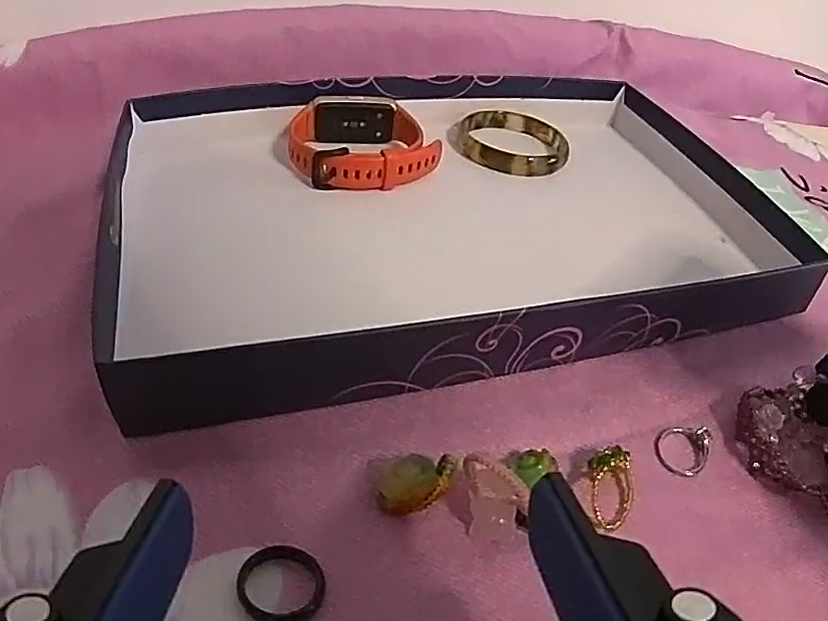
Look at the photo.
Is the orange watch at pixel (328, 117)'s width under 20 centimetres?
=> Yep.
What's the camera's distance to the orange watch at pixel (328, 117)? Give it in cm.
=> The depth is 30.0 centimetres.
